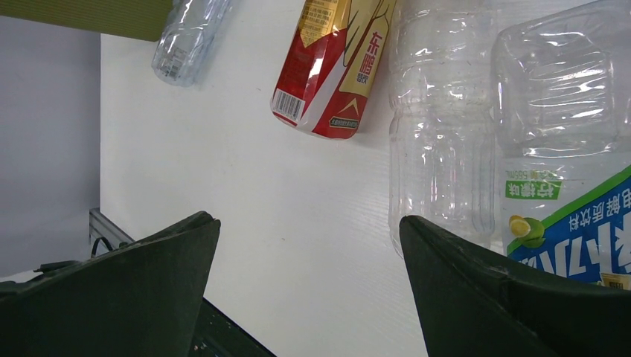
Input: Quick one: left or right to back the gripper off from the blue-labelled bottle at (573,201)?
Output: Left
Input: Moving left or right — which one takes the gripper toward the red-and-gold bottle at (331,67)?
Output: Right
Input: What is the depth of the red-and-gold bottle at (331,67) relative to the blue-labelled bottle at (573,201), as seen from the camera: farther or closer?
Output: Farther
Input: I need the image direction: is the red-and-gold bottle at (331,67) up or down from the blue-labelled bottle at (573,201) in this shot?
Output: Up
